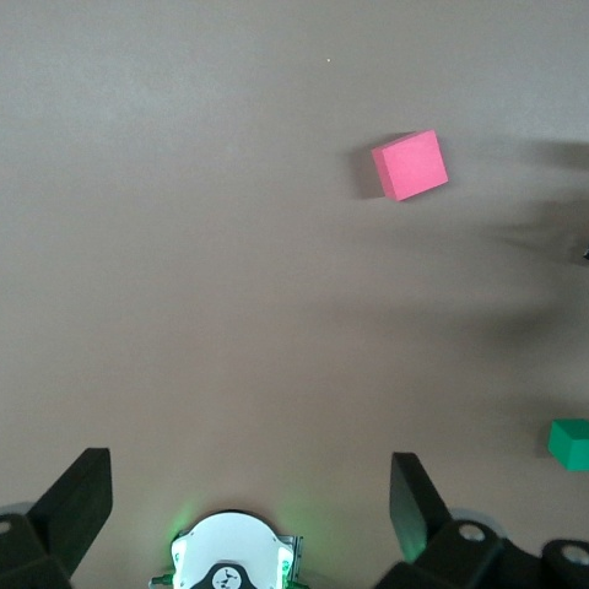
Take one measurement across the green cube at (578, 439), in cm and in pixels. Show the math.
Actual size ~ 7.1 cm
Endpoints: (578, 419), (578, 470)
Size in the image = 470 - 419 = 51 px
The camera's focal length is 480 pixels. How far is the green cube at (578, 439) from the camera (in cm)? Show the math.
Depth = focal length * actual size / size in the image = 480 * 7.1 / 51 = 66.8 cm
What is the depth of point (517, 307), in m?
0.627
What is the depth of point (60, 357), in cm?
64.4
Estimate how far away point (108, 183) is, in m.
0.577
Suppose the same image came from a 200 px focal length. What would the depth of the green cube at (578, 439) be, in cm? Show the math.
Depth = focal length * actual size / size in the image = 200 * 7.1 / 51 = 27.8 cm
